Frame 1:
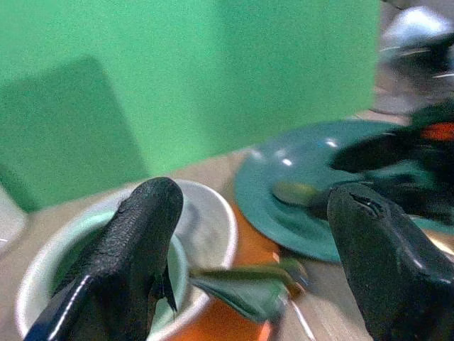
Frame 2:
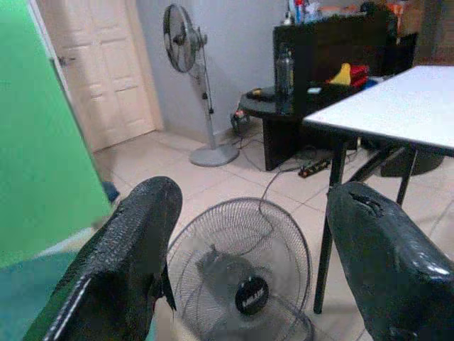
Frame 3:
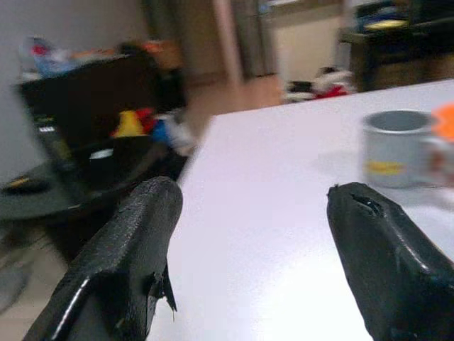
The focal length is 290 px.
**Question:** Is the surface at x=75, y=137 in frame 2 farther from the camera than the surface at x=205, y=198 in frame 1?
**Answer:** yes

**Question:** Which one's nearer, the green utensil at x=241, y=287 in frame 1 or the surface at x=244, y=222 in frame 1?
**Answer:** the green utensil at x=241, y=287 in frame 1

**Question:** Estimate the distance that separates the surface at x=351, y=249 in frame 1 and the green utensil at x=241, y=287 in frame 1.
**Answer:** approx. 8.4 cm

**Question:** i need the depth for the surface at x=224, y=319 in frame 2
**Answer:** approx. 66.8 cm

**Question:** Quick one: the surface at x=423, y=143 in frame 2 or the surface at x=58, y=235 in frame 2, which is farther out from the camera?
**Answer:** the surface at x=423, y=143 in frame 2

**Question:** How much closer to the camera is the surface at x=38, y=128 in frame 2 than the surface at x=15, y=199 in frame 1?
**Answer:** 6.7 cm

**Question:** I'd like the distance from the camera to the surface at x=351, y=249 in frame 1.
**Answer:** approx. 8.4 cm

